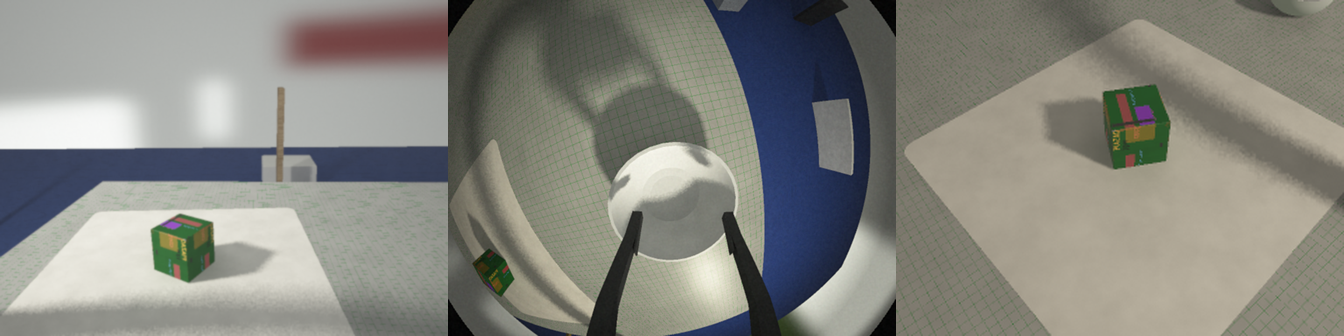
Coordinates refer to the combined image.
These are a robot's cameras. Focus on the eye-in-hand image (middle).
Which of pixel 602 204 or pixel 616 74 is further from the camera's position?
pixel 602 204

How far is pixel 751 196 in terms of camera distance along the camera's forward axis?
0.640 feet

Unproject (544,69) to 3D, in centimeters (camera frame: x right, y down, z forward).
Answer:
(-16.4, -12.6, 13.3)

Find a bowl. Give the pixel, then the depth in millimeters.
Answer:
[673, 200], 179 millimeters

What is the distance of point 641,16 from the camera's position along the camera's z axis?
0.136 m

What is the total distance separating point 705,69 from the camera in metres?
0.159

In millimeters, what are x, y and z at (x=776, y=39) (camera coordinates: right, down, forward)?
(941, -1163, 910)

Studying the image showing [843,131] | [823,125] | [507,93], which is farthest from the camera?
[823,125]

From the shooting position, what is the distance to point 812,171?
1.191m

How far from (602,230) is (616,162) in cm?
9.0

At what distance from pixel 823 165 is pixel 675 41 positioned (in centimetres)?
182.3

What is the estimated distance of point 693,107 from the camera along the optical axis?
0.545 ft

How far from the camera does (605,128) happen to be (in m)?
0.159

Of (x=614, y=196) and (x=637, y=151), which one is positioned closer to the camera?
(x=614, y=196)

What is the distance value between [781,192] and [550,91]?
5.056 ft

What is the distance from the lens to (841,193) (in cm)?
136.8

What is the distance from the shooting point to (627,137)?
164mm

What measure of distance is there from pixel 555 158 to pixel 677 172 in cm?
14.6
